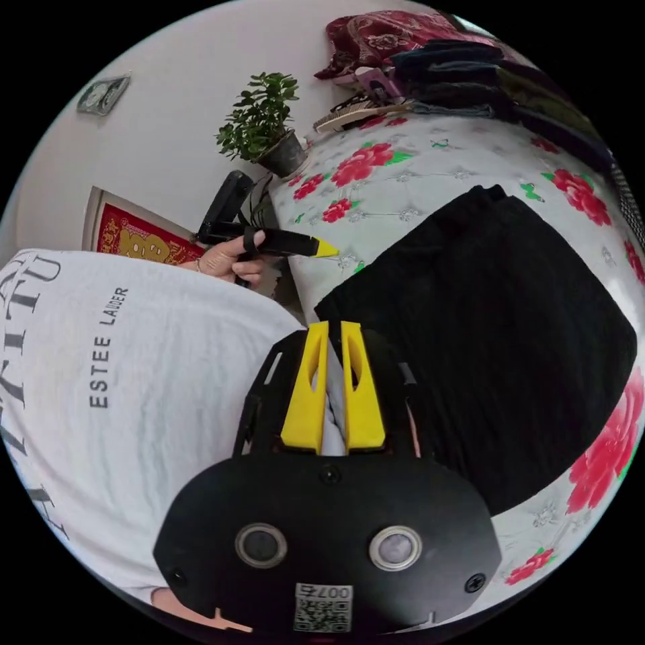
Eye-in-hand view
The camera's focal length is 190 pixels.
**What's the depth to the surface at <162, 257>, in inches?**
46.1

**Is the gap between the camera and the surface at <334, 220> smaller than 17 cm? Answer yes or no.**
no

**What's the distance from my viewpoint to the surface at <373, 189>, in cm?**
34.2

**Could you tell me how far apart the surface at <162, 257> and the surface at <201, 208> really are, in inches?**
24.9

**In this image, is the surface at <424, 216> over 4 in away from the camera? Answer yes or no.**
yes

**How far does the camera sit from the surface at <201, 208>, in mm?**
941

